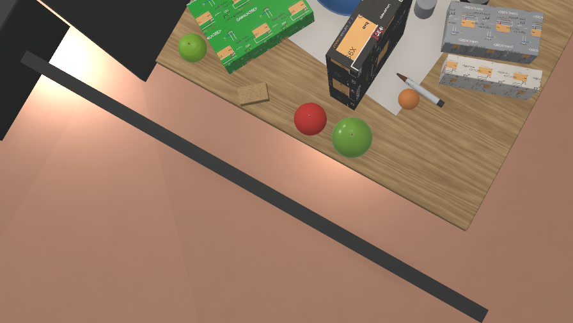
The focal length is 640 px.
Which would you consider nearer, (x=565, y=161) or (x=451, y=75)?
(x=451, y=75)

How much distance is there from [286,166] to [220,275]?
1.253 feet

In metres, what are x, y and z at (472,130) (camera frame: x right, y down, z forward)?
(0.377, -0.063, 1.293)

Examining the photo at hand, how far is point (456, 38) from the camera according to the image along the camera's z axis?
1255 millimetres

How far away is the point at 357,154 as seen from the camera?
1255mm

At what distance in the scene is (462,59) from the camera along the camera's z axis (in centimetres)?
122.4

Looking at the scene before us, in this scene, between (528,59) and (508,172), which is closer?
(528,59)

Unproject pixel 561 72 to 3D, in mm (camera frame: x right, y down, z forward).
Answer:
(816, -263, 1898)

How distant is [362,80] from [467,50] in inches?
10.45

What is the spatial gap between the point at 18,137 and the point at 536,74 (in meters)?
1.56

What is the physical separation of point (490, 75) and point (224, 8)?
21.40 inches

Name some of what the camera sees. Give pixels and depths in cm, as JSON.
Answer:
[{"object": "box", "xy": [364, 47], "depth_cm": 103.0}]

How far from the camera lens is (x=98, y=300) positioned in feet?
6.37

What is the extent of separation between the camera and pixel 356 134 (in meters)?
1.24

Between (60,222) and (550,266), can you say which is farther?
(60,222)

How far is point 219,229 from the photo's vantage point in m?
1.94

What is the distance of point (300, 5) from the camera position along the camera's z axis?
50.98 inches

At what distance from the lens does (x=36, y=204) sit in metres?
2.00
